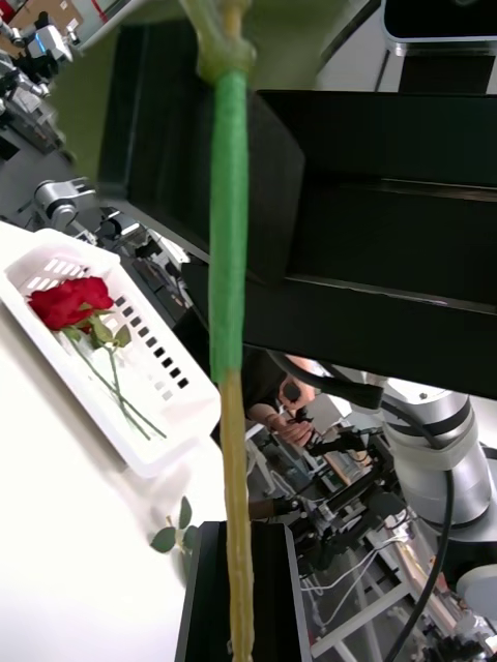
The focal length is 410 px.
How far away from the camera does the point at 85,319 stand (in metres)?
0.625

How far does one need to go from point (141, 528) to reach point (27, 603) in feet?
0.607

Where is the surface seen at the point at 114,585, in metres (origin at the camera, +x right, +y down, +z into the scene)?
(-0.129, 0.250, 0.393)

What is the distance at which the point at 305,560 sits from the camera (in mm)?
860

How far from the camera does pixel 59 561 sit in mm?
361

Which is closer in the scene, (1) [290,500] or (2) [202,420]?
(2) [202,420]

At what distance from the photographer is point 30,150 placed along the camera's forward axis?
4.534 metres

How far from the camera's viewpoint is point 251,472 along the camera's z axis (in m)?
3.282

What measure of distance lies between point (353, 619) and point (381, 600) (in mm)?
185

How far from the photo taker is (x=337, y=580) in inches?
117.76

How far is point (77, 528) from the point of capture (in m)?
0.404

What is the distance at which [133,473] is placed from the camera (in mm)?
555

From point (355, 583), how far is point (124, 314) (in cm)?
322.4

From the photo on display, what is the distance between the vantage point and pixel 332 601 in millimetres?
2803

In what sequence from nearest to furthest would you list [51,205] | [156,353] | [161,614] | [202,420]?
[161,614]
[202,420]
[156,353]
[51,205]

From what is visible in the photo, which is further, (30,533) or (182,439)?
(182,439)

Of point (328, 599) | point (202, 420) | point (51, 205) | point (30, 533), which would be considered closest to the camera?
point (30, 533)

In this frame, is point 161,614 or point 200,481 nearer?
point 161,614

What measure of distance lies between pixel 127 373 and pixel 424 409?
1.953ft

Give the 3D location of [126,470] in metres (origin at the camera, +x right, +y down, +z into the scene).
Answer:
(-0.162, 0.189, 0.549)

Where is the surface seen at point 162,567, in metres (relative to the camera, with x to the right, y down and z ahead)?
(-0.099, 0.278, 0.472)

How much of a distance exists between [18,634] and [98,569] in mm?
104

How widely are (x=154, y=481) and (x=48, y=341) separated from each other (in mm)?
247
